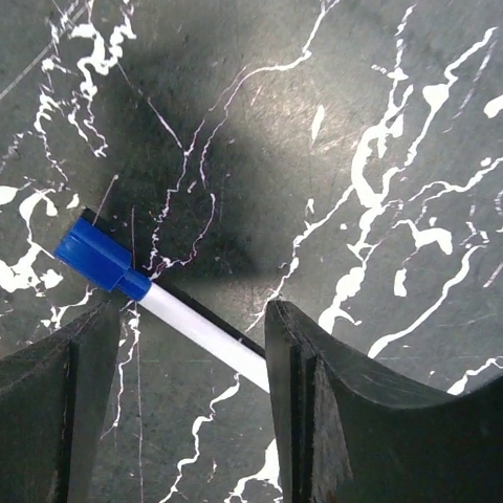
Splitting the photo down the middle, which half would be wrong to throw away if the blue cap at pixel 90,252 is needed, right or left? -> left
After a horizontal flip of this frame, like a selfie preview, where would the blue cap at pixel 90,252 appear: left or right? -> right
